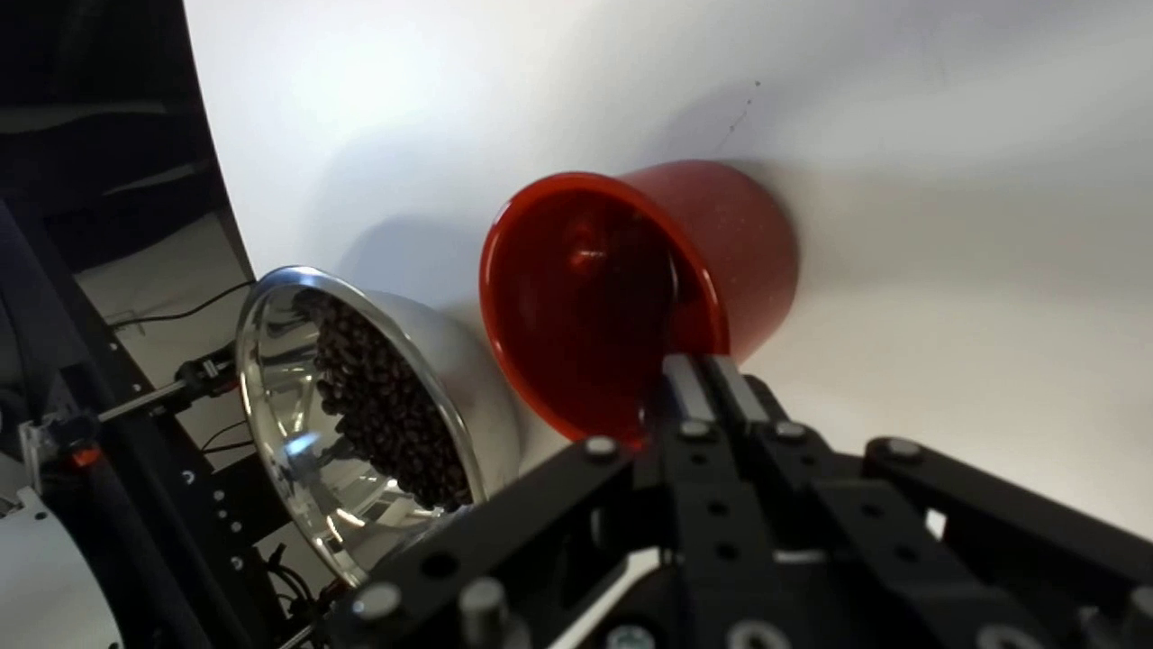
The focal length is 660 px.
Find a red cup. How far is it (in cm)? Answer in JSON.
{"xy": [638, 262], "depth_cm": 26.5}
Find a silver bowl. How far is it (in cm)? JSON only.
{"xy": [358, 516], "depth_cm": 40.6}
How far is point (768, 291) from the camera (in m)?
0.220
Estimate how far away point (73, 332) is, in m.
0.473
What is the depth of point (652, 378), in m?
0.242
